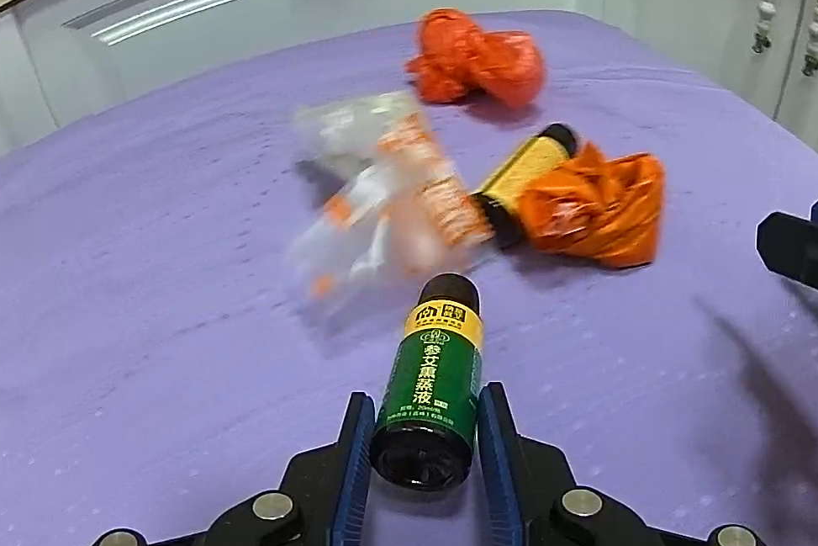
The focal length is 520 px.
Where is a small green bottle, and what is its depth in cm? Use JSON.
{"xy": [424, 426], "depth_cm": 10.8}
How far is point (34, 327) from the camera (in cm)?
18.0
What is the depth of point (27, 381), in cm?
16.0
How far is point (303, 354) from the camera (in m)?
0.166
